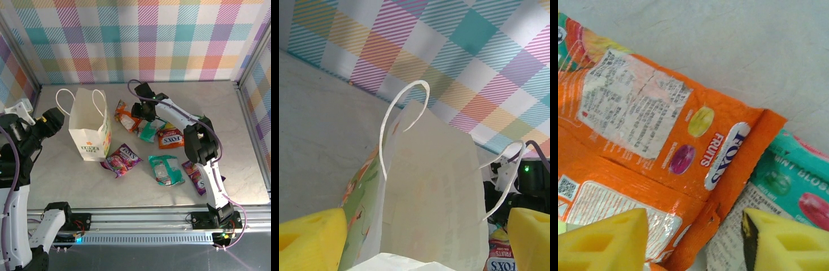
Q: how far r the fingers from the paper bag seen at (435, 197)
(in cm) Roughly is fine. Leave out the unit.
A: 29
